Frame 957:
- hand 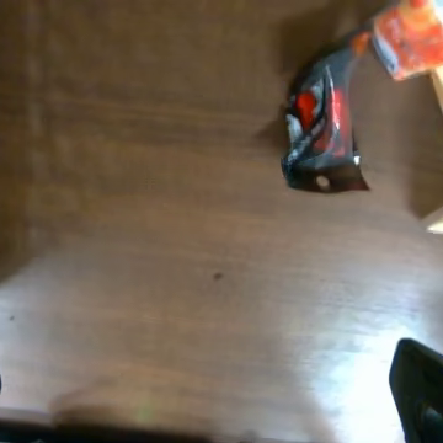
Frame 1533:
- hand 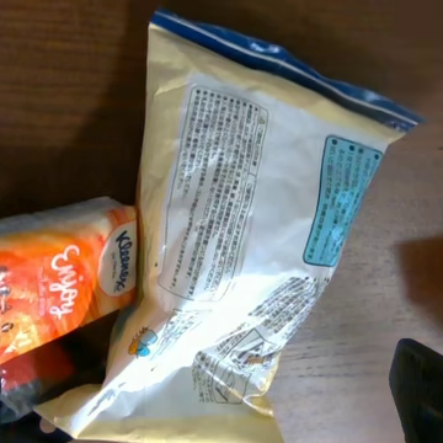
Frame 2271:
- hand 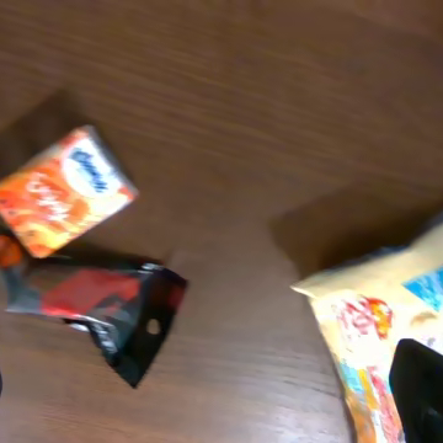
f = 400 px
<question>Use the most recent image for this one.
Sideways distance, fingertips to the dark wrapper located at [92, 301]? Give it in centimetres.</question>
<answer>Measured left/right from the fingertips, the dark wrapper located at [92, 301] sits 6.6 centimetres left.</answer>
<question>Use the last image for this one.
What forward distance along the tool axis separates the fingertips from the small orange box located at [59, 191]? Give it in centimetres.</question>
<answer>Only counting the approach direction, the small orange box located at [59, 191] is forward of the fingertip plane by 15.2 centimetres.</answer>
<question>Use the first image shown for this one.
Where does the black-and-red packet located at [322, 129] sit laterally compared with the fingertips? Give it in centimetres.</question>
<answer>The lateral offset of the black-and-red packet located at [322, 129] from the gripper fingertips is 9.7 centimetres right.</answer>
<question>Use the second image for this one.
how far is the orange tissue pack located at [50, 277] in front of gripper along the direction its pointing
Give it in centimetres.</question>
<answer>Along the gripper's pointing direction, the orange tissue pack located at [50, 277] lies ahead of the fingertips by 6.0 centimetres.</answer>
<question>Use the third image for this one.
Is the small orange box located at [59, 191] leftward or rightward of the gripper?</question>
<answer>Relative to the end effector, the small orange box located at [59, 191] falls on the left.</answer>
